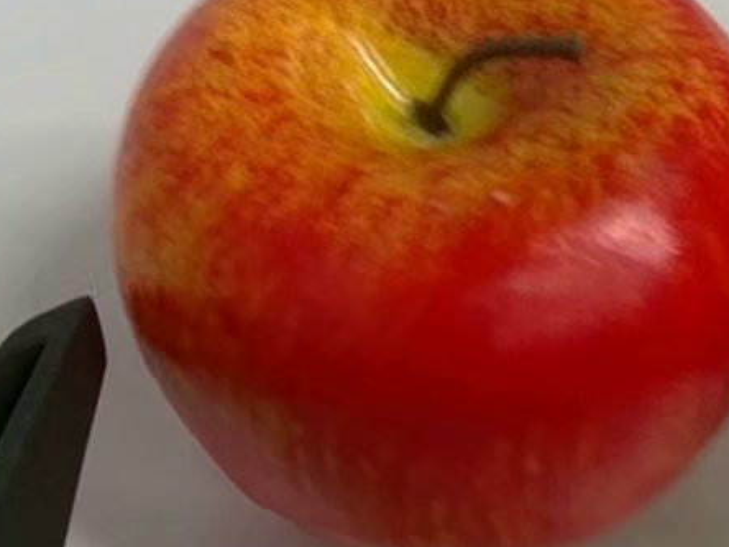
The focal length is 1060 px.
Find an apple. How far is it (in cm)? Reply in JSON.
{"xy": [449, 202], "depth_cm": 10.2}
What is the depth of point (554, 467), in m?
0.108
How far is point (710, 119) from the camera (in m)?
0.109
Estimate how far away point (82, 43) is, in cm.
22.2
